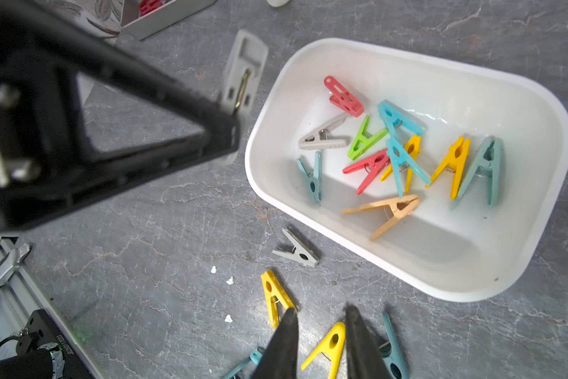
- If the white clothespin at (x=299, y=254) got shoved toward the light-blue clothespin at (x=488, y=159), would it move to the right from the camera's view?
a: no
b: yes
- b
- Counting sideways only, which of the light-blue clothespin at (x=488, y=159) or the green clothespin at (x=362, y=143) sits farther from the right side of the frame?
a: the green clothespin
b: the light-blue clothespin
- a
